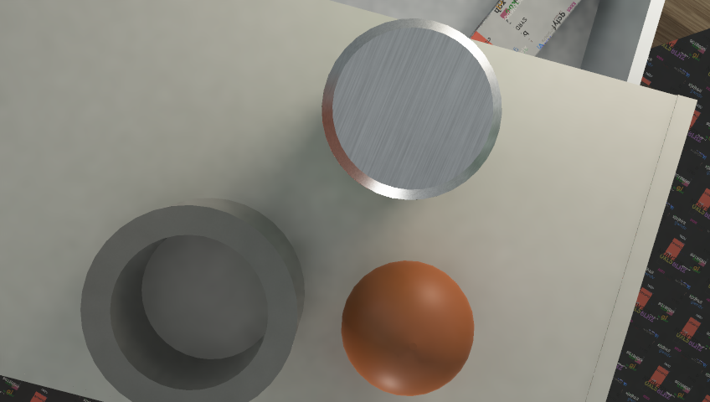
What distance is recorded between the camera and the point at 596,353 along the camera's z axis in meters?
0.372

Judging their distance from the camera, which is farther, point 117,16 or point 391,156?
point 117,16

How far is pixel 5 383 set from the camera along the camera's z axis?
184.2 cm

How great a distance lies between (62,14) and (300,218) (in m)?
0.168

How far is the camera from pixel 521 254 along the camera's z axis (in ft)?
1.205

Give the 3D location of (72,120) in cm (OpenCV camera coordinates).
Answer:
(-15.3, -4.4, 36.1)

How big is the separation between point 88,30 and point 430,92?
0.701 feet

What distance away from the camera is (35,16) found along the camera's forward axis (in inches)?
14.04

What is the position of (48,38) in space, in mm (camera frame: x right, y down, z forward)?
(-165, -87, 358)

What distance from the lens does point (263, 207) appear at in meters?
0.365

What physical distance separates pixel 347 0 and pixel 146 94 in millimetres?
190

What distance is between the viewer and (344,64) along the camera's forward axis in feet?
0.784

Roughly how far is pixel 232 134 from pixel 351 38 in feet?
0.271

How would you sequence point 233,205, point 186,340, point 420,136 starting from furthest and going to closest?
1. point 186,340
2. point 233,205
3. point 420,136

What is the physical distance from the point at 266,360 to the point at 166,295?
8.1 centimetres

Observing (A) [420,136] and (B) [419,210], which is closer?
(A) [420,136]

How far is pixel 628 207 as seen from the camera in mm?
366

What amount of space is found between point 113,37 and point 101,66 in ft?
0.056

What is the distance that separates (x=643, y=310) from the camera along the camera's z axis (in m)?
1.832

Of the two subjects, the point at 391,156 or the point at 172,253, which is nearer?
the point at 391,156

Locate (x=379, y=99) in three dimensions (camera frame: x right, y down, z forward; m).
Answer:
(0.009, -0.037, 0.240)

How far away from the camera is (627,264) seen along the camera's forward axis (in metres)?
0.367

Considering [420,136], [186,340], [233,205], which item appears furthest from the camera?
[186,340]
